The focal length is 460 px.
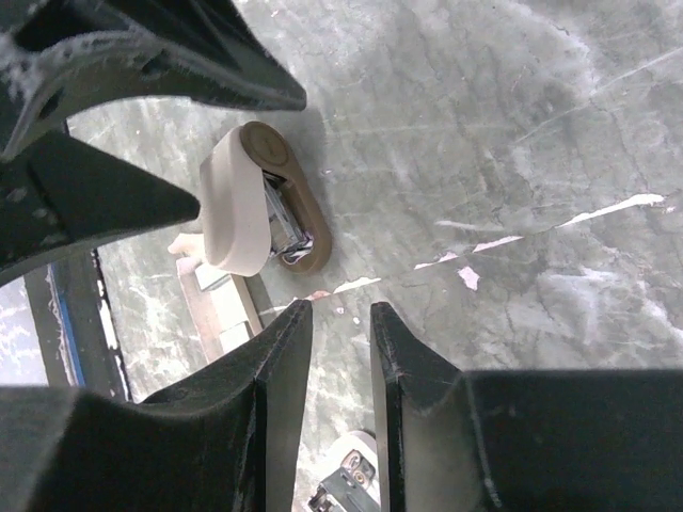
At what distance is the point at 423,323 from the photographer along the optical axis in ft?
0.579

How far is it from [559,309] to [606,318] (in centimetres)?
1.4

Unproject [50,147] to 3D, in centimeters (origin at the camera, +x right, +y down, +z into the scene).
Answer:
(-11.5, -4.3, 18.6)

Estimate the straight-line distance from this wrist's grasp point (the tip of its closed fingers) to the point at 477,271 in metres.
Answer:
0.051

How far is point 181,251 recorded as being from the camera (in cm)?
24.7

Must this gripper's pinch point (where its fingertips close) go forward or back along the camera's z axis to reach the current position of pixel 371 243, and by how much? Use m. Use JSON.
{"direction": "forward", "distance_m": 0.037}

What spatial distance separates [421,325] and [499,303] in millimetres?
33

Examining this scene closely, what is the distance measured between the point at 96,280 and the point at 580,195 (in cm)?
31.0

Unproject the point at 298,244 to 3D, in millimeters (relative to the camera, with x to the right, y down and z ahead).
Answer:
(-18, -5, 201)

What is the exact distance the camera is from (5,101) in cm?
8.4

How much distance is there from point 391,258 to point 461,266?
29mm

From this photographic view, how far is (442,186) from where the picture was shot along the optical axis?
0.543 feet

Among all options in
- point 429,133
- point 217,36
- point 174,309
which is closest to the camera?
point 217,36

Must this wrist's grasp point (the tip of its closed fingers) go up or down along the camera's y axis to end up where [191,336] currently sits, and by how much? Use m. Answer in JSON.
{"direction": "down", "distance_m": 0.028}

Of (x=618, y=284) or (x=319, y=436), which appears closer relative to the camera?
(x=618, y=284)

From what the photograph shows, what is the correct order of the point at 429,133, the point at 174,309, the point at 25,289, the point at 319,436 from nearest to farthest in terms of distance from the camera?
the point at 429,133
the point at 319,436
the point at 174,309
the point at 25,289

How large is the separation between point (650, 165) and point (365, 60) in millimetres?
107

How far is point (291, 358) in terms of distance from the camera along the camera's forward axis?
10.9 centimetres

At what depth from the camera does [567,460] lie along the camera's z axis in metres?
0.029

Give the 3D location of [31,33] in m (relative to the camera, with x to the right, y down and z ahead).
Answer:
(-0.059, -0.042, 0.089)

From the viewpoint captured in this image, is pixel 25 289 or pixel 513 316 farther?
pixel 25 289

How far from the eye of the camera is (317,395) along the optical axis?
0.700 ft

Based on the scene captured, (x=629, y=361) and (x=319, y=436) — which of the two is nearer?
(x=629, y=361)

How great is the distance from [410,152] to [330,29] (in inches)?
2.51

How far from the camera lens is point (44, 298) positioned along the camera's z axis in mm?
371

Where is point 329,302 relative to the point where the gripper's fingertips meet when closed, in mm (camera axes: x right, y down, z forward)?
(-5, 2, 54)

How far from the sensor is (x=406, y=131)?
0.564 ft
